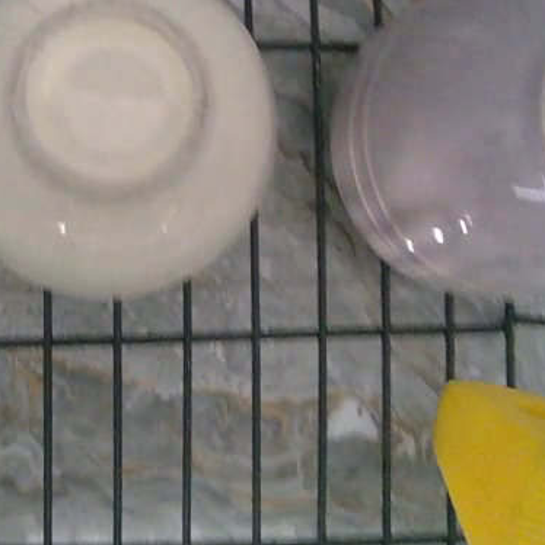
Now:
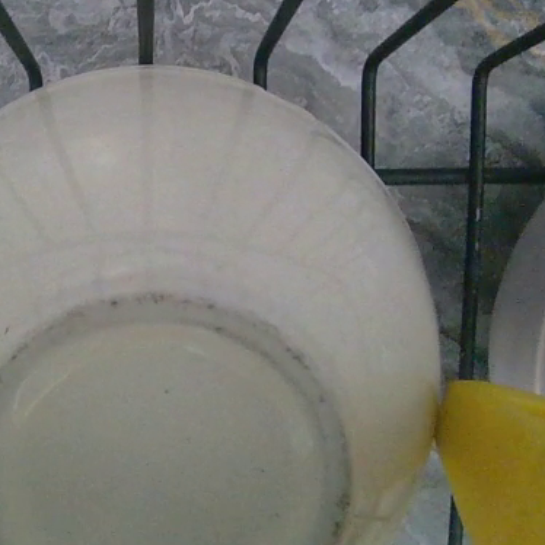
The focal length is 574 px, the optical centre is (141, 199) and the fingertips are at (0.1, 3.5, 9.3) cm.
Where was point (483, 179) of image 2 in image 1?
[318, 46]
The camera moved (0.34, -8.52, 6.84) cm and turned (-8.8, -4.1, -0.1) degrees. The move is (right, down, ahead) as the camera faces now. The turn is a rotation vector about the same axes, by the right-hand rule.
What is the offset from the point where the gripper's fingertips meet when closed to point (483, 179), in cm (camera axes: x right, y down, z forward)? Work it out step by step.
Match in image 1: (318, 46)
Lens distortion: small
Without the rotation = (318, 46) rotated by (8.8, 4.1, 0.1) degrees = (376, -58)
Disparity in y = -58 - 179 = -237 px
Pixels from centre = -58 - 199 = -257 px
Depth = (focal length * move down - pixels from centre * move ahead) / disparity = (574 * (-8.52) - (-257) * 6.84) / (-237) = (-4890.48 - (-1757.88)) / (-237) = -3132.6 / (-237) = 13.2 cm
Right of the camera = (x - centre x) * depth / focal length = (483 - 141) * 13.2 / 574 = 7.9 cm
Down from the camera = (y - centre y) * depth / focal length = (179 - 199) * 13.2 / 574 = -0.5 cm
From the fingertips = (right, down, depth) - fingertips = (7.9, -0.5, 13.2) - (0.1, 3.5, 9.3) = (7.8, -4.0, 3.9) cm
Between the fingers? no
